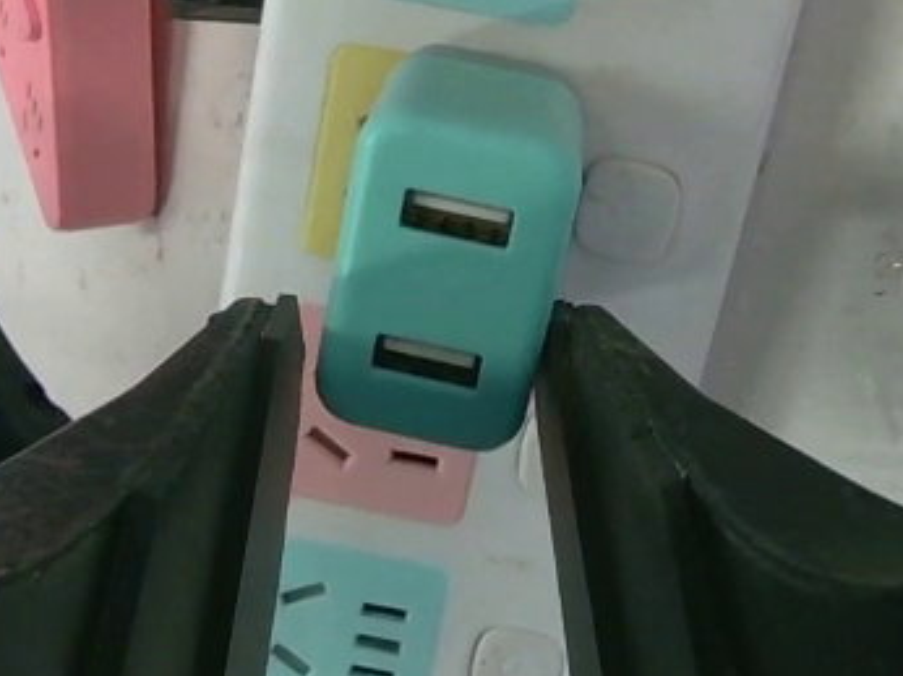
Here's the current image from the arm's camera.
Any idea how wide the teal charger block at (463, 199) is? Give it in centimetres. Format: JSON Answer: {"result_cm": 2.6}
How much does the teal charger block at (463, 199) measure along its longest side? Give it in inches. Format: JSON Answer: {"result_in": 1.9}
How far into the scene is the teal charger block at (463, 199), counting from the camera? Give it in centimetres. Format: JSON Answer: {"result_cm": 13.1}
